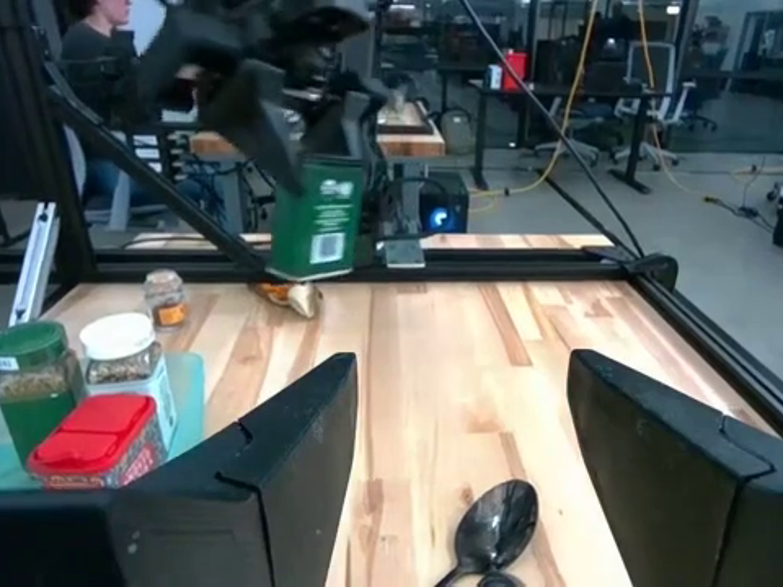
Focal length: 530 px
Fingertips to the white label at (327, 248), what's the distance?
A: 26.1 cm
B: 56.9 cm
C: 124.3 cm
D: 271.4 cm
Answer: A: 26.1 cm
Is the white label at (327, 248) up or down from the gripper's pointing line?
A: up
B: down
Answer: B: down
